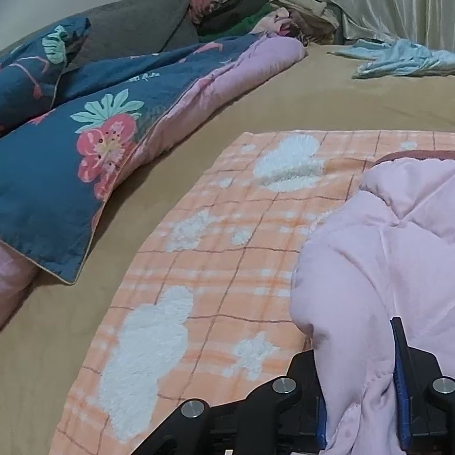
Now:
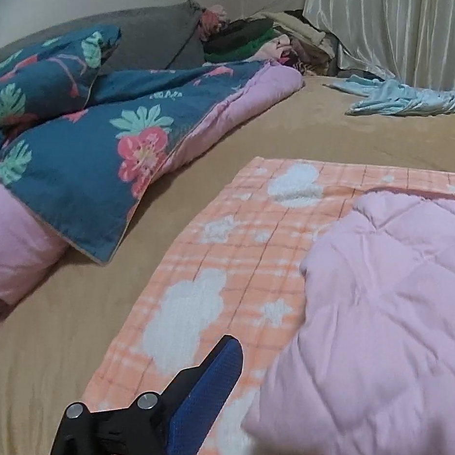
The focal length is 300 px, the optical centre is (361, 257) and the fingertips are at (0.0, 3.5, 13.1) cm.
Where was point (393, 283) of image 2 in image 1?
[436, 317]
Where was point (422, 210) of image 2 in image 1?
out of view
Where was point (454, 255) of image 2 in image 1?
out of view
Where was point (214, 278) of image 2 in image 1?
[180, 300]
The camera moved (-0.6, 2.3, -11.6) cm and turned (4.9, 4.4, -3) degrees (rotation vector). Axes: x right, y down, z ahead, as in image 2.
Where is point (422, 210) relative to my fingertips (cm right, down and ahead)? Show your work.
Same point in image 1: out of view, so can't triangulate
Depth ≈ 31.2 cm
Right of the camera = (x - centre x) · depth / focal length = (422 - 361) · 31.2 / 300 = 6.3 cm
Down from the camera = (y - centre y) · depth / focal length = (210 - 257) · 31.2 / 300 = -4.9 cm
Offset = (right, down, depth) - fingertips = (6.3, -4.9, 31.2) - (0.0, 3.5, 13.1) = (6.3, -8.4, 18.1) cm
Between the fingers? no
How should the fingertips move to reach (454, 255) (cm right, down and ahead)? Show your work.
Same point in image 1: out of view, so can't triangulate
Depth ≈ 25.0 cm
Right of the camera ≈ 8.0 cm
Down from the camera ≈ -0.2 cm
Offset = (right, down, depth) - fingertips = (8.0, -0.2, 25.0) - (0.0, 3.5, 13.1) = (8.0, -3.7, 11.9) cm
Between the fingers? no
